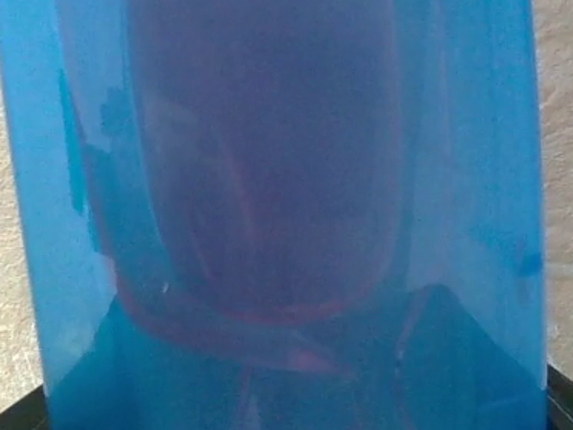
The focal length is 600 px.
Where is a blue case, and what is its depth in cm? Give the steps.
Location: (264, 17)
Edge pixels: (17, 185), (539, 170)
Size in the image = sqrt((539 - 17)**2 + (185 - 170)**2) = 522 px
Actual size ~ 8.1 cm
Distance = focal length * actual size / size in the image = 600 * 8.1 / 522 = 9.3 cm
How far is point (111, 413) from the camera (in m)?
0.077
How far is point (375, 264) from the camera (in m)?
0.087
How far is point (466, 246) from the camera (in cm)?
8.9
